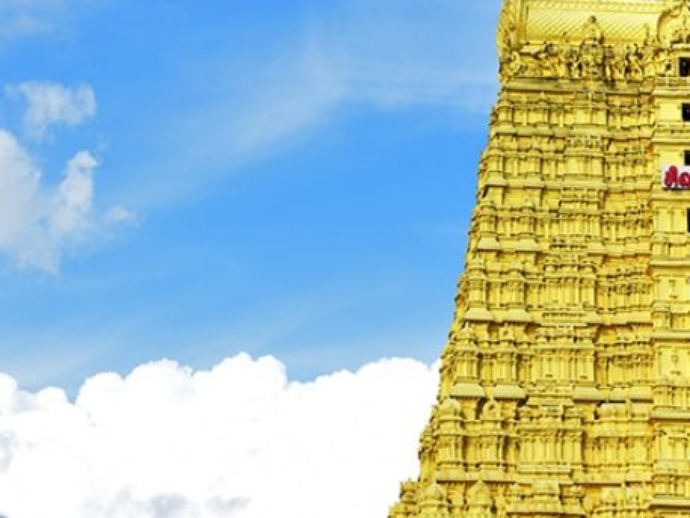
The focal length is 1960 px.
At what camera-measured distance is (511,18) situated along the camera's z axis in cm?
7087

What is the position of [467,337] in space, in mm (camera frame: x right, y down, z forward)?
(4062, 2606, 65051)

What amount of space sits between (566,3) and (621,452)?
17.6 m

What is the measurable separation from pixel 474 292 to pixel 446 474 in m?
6.73

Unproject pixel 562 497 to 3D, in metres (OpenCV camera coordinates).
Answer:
(7.01, 7.68, 62.95)

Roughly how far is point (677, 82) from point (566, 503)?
16.0 meters

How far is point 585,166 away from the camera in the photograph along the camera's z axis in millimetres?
68353

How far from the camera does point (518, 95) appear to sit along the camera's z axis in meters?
69.3

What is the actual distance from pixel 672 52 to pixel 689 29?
3.55ft

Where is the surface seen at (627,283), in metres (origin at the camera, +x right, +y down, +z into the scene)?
(9.58, 0.82, 66.52)

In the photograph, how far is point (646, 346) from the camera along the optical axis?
2572 inches

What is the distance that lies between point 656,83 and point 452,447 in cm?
1555

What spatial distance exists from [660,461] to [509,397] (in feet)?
17.5

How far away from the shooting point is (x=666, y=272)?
65.8 m

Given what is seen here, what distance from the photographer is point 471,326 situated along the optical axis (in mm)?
65250

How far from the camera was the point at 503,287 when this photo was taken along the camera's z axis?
66.0 metres

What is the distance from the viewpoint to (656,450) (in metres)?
63.4

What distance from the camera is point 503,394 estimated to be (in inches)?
2531
